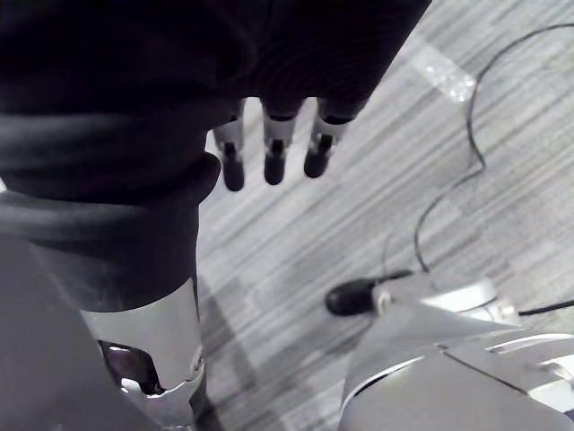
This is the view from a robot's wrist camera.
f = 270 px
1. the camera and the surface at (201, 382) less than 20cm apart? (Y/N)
Y
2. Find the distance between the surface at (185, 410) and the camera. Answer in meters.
approximately 0.094m
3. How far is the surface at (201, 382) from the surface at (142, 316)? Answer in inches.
approximately 1.9in
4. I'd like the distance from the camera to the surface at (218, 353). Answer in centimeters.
approximately 68.4cm
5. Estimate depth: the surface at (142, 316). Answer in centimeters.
approximately 6.8cm
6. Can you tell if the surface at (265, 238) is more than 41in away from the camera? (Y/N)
N
